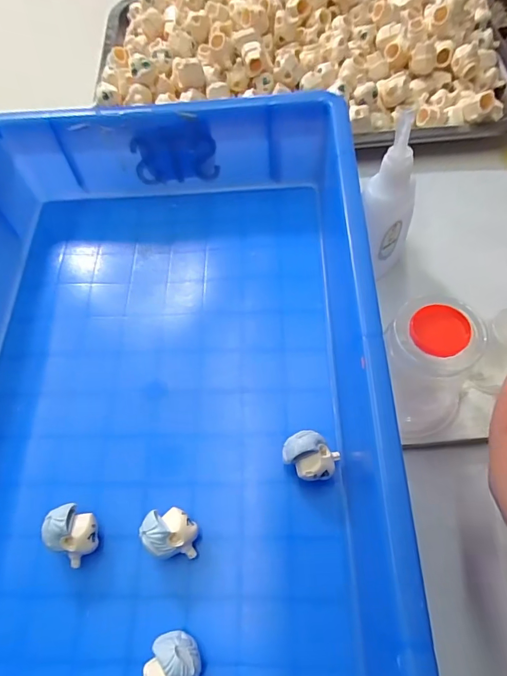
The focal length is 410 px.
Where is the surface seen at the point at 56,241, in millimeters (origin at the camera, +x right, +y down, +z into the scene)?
(-150, -69, 318)

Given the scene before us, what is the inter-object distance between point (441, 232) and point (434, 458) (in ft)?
0.543

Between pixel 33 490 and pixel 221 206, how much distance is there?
0.773 feet

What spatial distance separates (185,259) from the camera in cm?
30.5

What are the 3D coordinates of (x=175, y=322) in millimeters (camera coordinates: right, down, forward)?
(-52, -7, 273)

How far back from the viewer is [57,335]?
0.267 meters

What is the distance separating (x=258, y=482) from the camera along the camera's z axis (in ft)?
0.704

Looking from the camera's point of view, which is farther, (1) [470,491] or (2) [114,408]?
(2) [114,408]

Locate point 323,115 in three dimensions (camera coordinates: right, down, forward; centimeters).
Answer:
(4.4, -14.0, 28.9)

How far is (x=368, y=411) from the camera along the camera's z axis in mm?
232

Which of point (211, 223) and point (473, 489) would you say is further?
point (211, 223)

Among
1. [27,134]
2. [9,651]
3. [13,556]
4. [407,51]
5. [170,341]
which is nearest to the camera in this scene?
[9,651]

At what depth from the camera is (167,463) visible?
222 millimetres

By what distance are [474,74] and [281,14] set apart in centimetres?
16.2

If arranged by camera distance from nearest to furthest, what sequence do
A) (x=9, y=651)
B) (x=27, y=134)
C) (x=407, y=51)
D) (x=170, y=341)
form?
(x=9, y=651)
(x=170, y=341)
(x=27, y=134)
(x=407, y=51)

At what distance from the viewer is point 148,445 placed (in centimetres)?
22.7

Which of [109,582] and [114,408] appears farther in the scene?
[114,408]

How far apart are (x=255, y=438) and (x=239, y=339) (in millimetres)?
67

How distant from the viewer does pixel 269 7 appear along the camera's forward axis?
0.375 metres

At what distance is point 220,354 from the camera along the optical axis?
25.8 centimetres

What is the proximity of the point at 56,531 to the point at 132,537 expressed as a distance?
39 millimetres

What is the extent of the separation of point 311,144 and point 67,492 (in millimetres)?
275

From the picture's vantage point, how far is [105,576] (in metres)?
0.193
